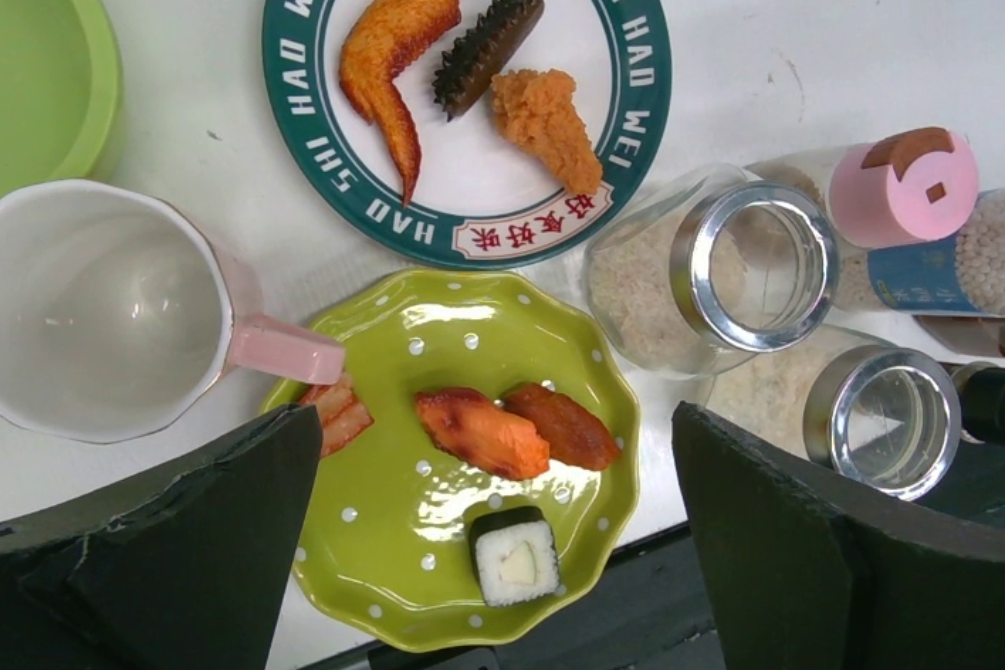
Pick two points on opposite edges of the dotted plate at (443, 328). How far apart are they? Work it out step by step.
Actual size: about 15.7 cm
Edge pixels: (337, 452), (637, 475)
Size in the image = sqrt((637 - 337)^2 + (475 - 452)^2) = 301 px
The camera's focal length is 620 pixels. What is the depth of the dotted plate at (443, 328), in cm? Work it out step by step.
Distance = focal length * actual size / size in the image = 620 * 15.7 / 301 = 32.3 cm
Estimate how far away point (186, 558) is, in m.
0.09
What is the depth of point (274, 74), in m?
0.28
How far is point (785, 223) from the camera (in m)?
0.25
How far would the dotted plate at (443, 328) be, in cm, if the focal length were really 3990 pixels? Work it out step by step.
Distance = focal length * actual size / size in the image = 3990 * 15.7 / 301 = 208.1 cm
